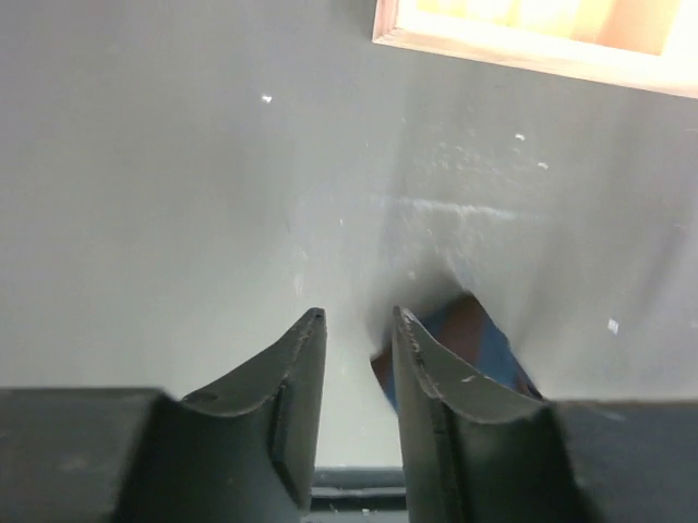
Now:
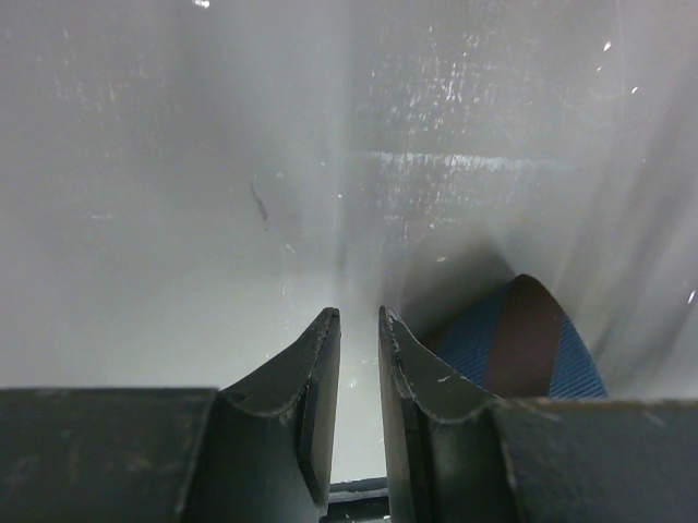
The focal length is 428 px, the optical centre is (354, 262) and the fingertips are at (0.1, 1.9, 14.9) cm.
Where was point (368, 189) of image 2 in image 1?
[381, 222]
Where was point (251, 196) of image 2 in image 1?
[282, 221]
